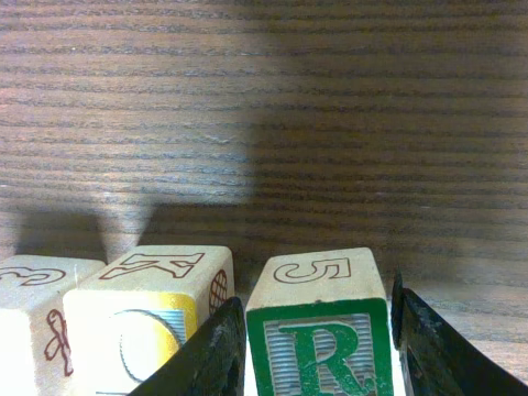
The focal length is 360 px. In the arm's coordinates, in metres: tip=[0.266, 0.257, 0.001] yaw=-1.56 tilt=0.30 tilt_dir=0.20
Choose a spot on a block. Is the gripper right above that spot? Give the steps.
Block: at (317, 304)
Going straight down, the gripper lands at: (311, 327)
Offset right in the picture ≈ 0.002 m
Offset up in the picture ≈ 0.014 m
Picture right, in the arm's axes = (cos(yaw), sin(yaw)) = (cos(-1.56), sin(-1.56)) = (0.011, -1.000)
Picture up, in the arm's axes = (-sin(yaw), cos(yaw)) = (1.000, 0.011)
Move = offset right × picture right + offset up × picture up = 0.002 × (0.011, -1.000) + 0.014 × (1.000, 0.011) = (0.014, -0.002) m
New position = tip + move = (0.266, 0.257) + (0.014, -0.002) = (0.280, 0.255) m
Distance to move = √(0.014² + (-0.002)²) = 0.014 m
Lined up (within 0.02 m)? 0.014 < 0.02, so yes
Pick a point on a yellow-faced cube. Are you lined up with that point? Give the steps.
Yellow-faced cube: at (138, 308)
Going straight down, the gripper lands at: (311, 327)
Offset right in the picture ≈ -0.036 m
Offset up in the picture ≈ 0.013 m
Picture right, in the arm's axes = (cos(yaw), sin(yaw)) = (cos(-1.56), sin(-1.56)) = (0.011, -1.000)
Picture up, in the arm's axes = (-sin(yaw), cos(yaw)) = (1.000, 0.011)
Move = offset right × picture right + offset up × picture up = -0.036 × (0.011, -1.000) + 0.013 × (1.000, 0.011) = (0.013, 0.036) m
New position = tip + move = (0.266, 0.257) + (0.013, 0.036) = (0.279, 0.293) m
Distance to move = √(0.013² + 0.036²) = 0.038 m
Lined up (within 0.02 m)? 0.038 ≥ 0.02, so no
